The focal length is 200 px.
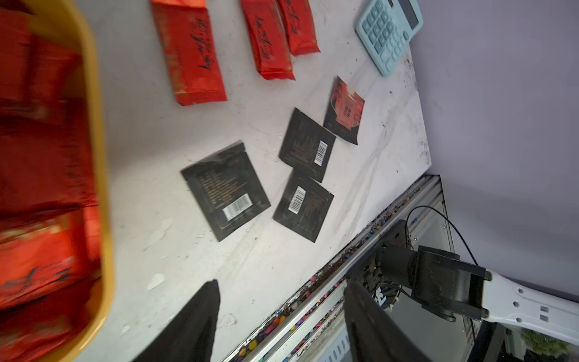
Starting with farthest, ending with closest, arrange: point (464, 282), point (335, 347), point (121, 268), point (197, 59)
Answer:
point (335, 347) > point (464, 282) > point (197, 59) > point (121, 268)

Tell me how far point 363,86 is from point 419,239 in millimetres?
366

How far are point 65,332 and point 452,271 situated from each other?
0.411 meters

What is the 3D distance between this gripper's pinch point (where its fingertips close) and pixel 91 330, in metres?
0.144

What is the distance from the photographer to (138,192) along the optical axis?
0.203 metres

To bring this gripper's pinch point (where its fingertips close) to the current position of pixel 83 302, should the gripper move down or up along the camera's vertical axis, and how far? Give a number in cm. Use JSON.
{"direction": "down", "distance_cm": 3.8}

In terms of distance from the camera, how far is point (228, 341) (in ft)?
0.821

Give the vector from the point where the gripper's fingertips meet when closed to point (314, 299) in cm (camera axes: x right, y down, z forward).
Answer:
(4.9, 13.1, 23.2)

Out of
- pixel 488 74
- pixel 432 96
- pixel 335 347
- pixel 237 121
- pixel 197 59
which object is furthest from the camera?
pixel 432 96

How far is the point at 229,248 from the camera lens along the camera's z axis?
251 millimetres

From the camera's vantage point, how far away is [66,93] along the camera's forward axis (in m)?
0.155

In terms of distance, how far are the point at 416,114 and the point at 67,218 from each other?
627 mm

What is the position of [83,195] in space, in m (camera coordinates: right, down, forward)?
(-0.166, 0.013, 0.168)

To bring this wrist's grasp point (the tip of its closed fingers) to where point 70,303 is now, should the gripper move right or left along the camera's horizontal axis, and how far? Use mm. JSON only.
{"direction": "left", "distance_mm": 160}

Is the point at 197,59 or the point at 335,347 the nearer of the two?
the point at 197,59

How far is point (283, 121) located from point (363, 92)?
7.84 inches

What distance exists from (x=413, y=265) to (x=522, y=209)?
349 millimetres

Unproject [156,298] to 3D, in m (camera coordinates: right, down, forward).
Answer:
(-0.133, 0.116, 0.210)

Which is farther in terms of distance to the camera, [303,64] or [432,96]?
[432,96]

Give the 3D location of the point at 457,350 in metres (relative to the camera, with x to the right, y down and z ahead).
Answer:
(0.524, 0.489, 0.615)

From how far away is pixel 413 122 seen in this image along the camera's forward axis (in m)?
0.494

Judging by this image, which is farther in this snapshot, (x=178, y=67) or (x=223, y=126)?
(x=223, y=126)

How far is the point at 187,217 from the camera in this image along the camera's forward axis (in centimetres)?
22.6

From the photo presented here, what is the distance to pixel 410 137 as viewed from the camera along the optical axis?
48.4 cm

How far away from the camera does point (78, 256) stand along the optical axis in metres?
0.166

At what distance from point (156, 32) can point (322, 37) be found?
24.4 centimetres

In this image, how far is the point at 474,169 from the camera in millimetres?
499
